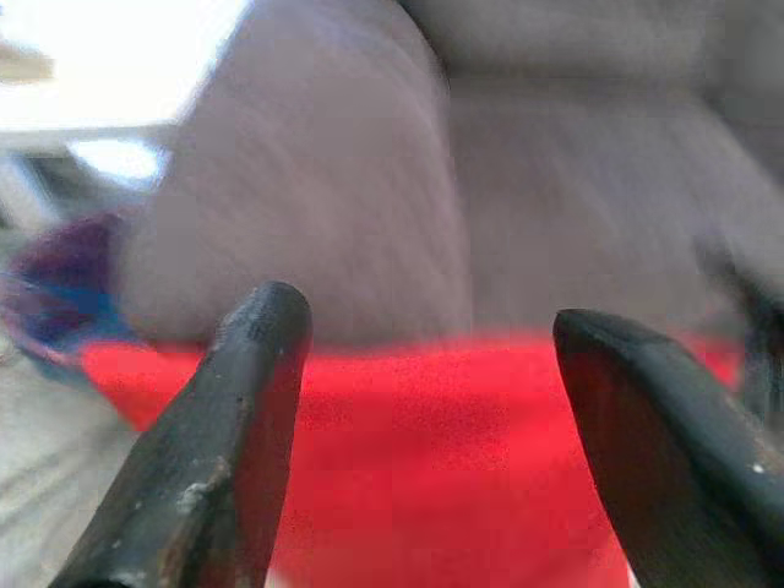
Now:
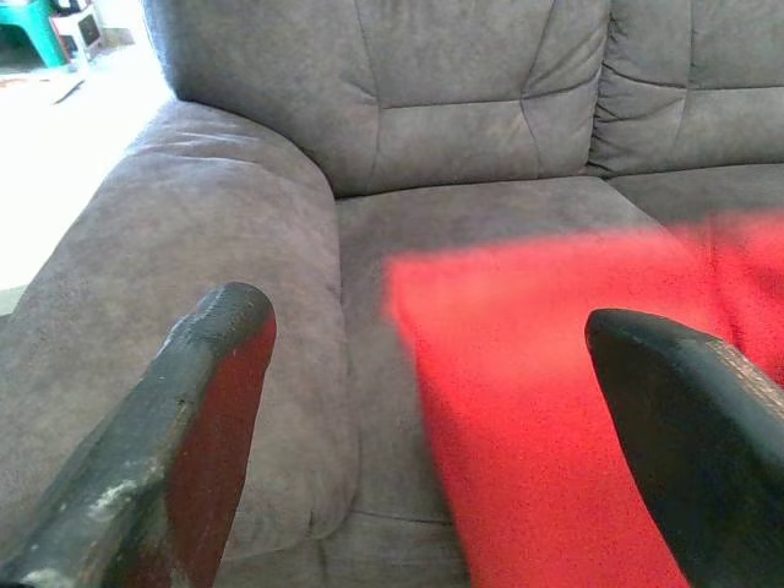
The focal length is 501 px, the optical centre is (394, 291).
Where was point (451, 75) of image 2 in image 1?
out of view
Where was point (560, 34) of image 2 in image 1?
out of view
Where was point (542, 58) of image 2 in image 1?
out of view
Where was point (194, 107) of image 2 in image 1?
out of view
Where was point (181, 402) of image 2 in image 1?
on the gripper
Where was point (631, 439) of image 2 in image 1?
on the gripper
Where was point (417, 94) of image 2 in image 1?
out of view
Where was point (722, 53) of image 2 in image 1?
out of view
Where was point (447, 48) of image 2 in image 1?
out of view
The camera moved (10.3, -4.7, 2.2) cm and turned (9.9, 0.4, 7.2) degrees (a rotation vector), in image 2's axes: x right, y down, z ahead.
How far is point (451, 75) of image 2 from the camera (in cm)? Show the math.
Same point in image 1: out of view, so can't triangulate
Estimated depth ≈ 73.0 cm
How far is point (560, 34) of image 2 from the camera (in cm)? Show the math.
Same point in image 1: out of view, so can't triangulate
Estimated depth ≈ 75.1 cm
